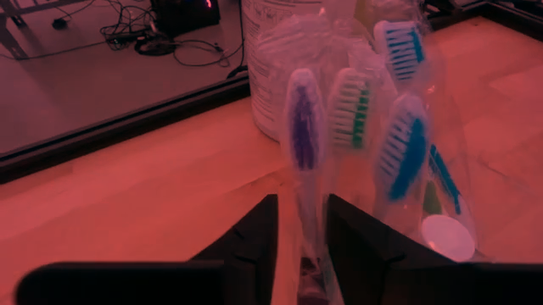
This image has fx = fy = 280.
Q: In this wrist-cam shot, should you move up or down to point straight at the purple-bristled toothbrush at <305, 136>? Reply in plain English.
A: Up, as the camera sees it.
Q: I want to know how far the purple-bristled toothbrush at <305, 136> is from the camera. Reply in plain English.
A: It's roughly 96 mm from the lens.
